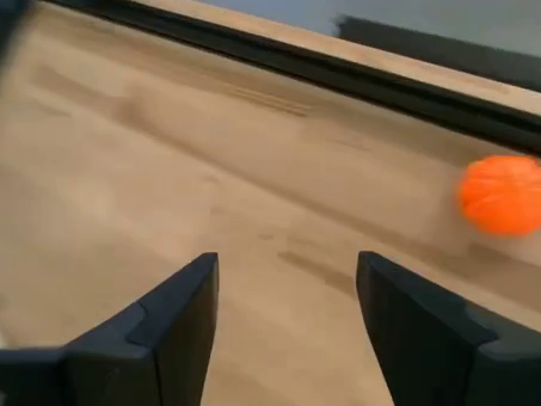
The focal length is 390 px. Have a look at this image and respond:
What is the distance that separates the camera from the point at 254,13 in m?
0.347

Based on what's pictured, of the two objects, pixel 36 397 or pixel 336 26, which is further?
pixel 336 26

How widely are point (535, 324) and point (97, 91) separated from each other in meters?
0.423

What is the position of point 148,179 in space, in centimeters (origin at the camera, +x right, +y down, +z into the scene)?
(-11.3, -2.2, 35.5)

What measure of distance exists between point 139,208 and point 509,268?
0.971 feet

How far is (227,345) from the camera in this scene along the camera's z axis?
0.996 ft

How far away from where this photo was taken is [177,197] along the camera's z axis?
0.343 meters

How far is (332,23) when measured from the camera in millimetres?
325

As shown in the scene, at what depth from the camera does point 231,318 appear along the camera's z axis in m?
0.307

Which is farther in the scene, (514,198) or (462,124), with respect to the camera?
(462,124)

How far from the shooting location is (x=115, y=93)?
38.6 cm

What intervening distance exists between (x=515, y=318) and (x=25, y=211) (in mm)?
438

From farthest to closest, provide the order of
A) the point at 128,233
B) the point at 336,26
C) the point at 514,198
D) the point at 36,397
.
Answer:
the point at 128,233 > the point at 336,26 > the point at 514,198 > the point at 36,397

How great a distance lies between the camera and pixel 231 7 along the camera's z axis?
356 millimetres

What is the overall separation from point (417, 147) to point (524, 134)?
2.76 inches

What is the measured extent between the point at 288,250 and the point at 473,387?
0.811 feet

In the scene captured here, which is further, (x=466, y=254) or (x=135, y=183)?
(x=135, y=183)

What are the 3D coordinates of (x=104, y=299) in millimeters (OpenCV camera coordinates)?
(-150, 87, 342)

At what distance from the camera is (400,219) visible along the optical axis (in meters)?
0.288

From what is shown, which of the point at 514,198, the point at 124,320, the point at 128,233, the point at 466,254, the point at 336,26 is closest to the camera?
the point at 124,320

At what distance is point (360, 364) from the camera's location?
276 millimetres

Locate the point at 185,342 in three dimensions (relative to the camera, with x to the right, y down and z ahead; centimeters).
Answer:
(-1.6, 2.6, 7.2)

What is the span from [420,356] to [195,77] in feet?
1.114
